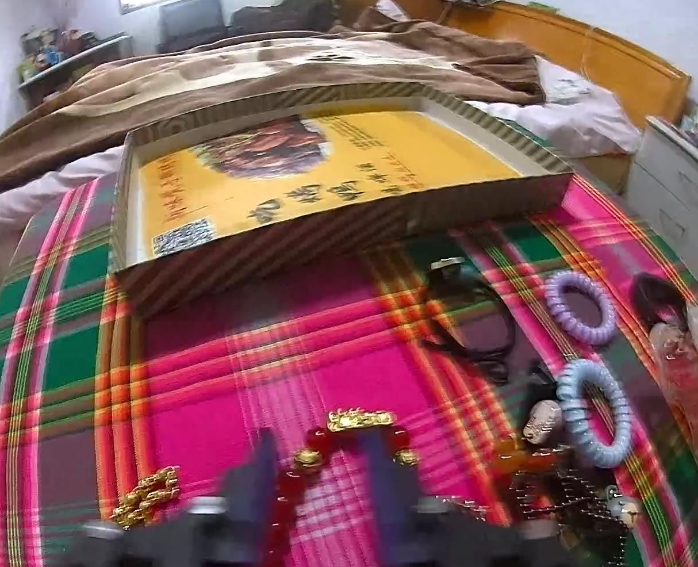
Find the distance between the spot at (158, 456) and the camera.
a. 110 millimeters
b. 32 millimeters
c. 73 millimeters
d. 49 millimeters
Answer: a
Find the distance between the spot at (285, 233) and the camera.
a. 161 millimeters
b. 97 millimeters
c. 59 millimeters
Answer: a
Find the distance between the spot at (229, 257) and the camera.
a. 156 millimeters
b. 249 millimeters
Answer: a
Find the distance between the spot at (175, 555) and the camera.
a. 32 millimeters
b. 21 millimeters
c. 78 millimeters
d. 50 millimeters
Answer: d
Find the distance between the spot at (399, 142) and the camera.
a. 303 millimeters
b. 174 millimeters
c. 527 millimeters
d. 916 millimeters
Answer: a
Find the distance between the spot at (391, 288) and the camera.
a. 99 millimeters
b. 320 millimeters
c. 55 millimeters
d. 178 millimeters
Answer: d
